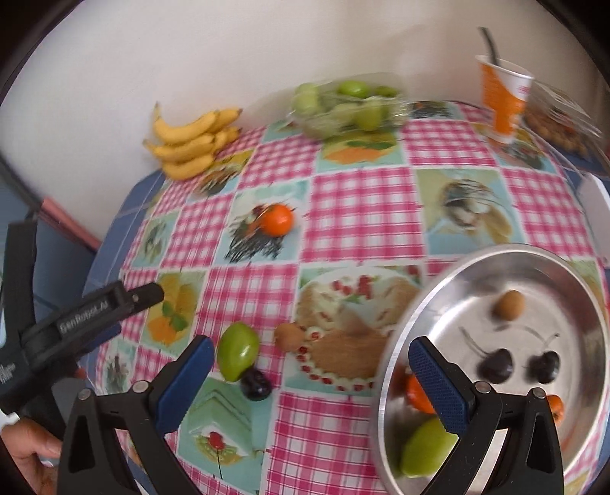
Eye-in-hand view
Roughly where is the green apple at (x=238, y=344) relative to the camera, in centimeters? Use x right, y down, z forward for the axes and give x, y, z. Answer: -5.9, 6.4, 18.2
